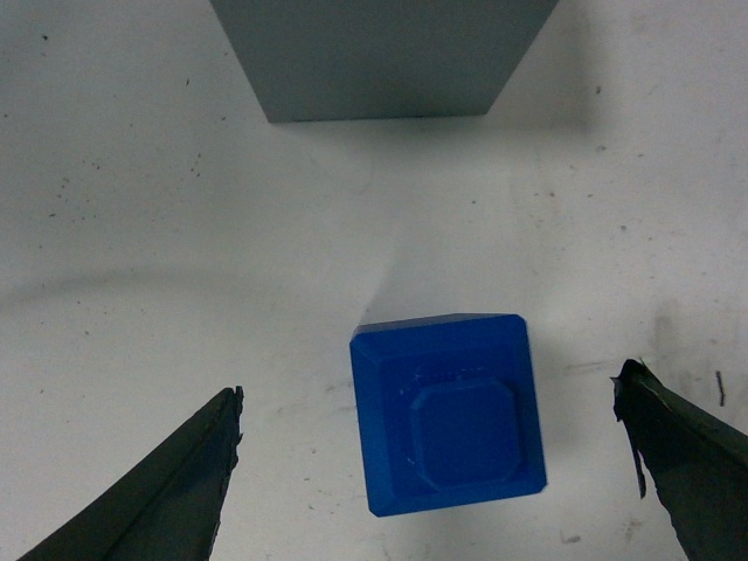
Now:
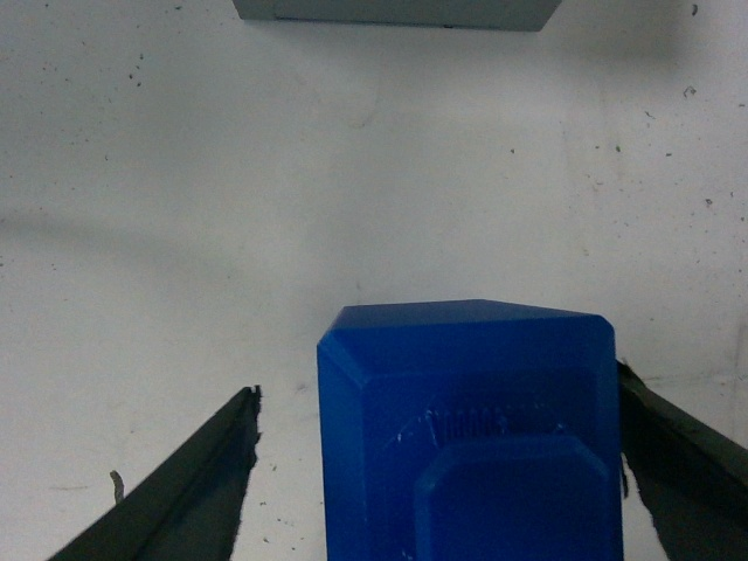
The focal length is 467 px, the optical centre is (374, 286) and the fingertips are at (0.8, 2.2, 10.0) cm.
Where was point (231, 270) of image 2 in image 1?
[273, 304]
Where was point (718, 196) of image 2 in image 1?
[630, 223]
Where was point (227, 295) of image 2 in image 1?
[271, 323]
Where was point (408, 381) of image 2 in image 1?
[405, 360]
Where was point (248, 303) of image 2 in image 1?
[287, 328]
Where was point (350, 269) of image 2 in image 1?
[360, 298]
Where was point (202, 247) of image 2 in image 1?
[250, 288]
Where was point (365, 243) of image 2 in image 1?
[370, 278]
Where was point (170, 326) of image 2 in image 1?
[229, 349]
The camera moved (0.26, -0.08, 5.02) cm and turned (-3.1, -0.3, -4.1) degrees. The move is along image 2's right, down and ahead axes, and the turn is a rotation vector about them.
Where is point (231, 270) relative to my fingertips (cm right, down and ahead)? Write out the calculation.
Match in image 1: (273, 304)
Lens distortion: small
Without the rotation = (273, 304) rotated by (3.1, 0.3, 4.1) degrees = (275, 272)
Parallax in x = 275 - 231 = 44 px
Pixels from centre = 275 - 374 = -99 px
Depth = (focal length * move right - pixels from centre * move ahead) / parallax = (467 * 0.26 - (-99) * 5.02) / 44 = (121.42 - (-496.98)) / 44 = 618.4 / 44 = 14.1 cm
Right of the camera = (x - centre x) * depth / focal length = (231 - 374) * 14.1 / 467 = -4.3 cm
Down from the camera = (y - centre y) * depth / focal length = (270 - 286) * 14.1 / 467 = -0.5 cm
From the fingertips = (right, down, depth) - fingertips = (-4.3, -0.5, 14.1) - (0.8, 2.2, 10.0) = (-5.1, -2.7, 4.1) cm
If I closed now, would that point be between the fingertips? no
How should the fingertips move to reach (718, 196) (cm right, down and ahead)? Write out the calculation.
Match in image 1: (630, 223)
Lens distortion: small
Without the rotation = (630, 223) rotated by (3.1, 0.3, 4.1) degrees = (640, 216)
Parallax in x = 640 - 718 = -78 px
Pixels from centre = 640 - 374 = 266 px
Depth = (focal length * move right - pixels from centre * move ahead) / parallax = (467 * 0.26 - 266 * 5.02) / (-78) = (121.42 - 1335.32) / (-78) = -1213.9 / (-78) = 15.6 cm
Right of the camera = (x - centre x) * depth / focal length = (718 - 374) * 15.6 / 467 = 11.5 cm
Down from the camera = (y - centre y) * depth / focal length = (196 - 286) * 15.6 / 467 = -3.0 cm
From the fingertips = (right, down, depth) - fingertips = (11.5, -3.0, 15.6) - (0.8, 2.2, 10.0) = (10.7, -5.2, 5.6) cm
If I closed now, would that point be between the fingertips? no
